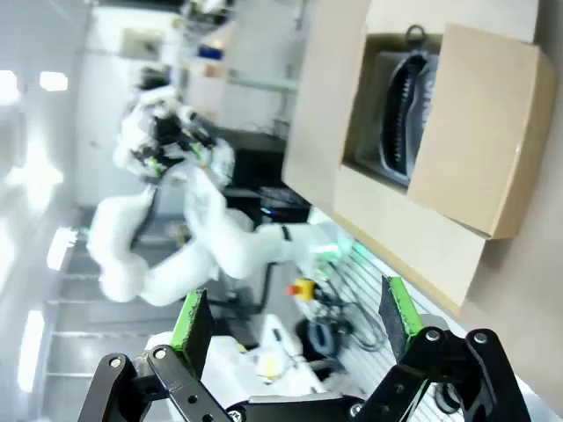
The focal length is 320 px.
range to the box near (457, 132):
366 millimeters.
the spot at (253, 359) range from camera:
1144 millimeters.
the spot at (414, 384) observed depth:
79 millimeters.
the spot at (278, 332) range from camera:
1133 millimeters.
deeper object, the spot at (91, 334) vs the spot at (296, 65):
The spot at (91, 334).
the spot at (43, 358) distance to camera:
2417 millimeters.
